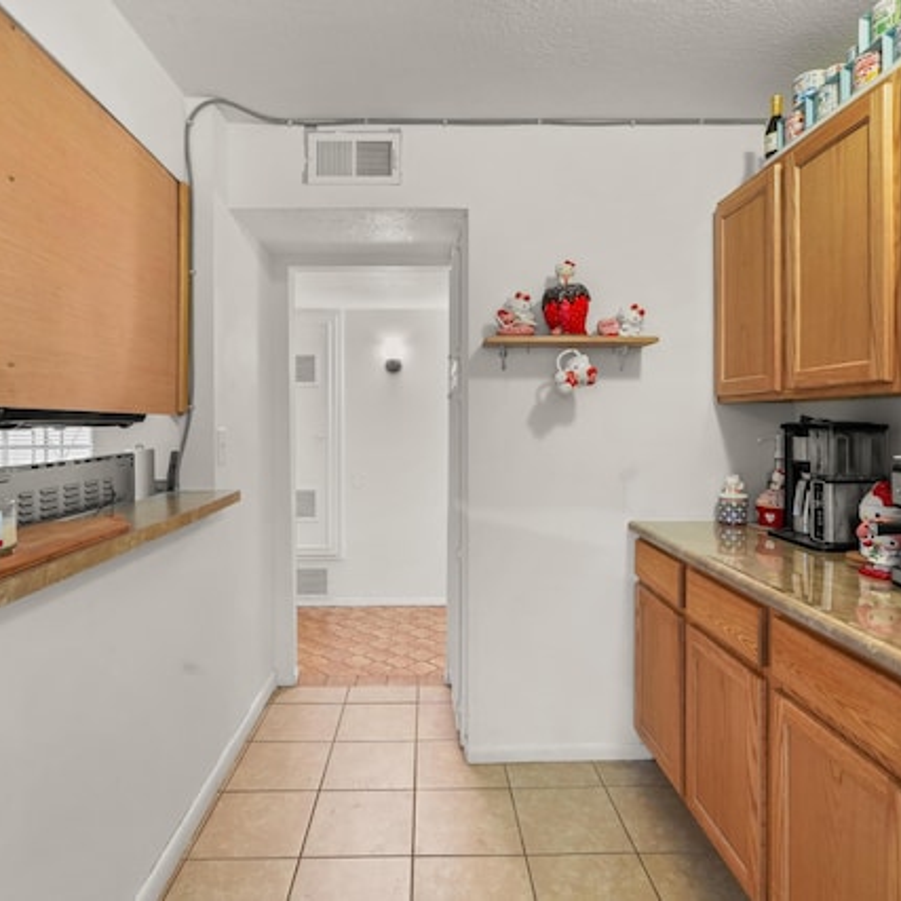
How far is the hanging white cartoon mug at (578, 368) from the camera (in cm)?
223.4
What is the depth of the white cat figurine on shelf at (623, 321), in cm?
223.8
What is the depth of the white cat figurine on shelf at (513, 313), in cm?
222.1
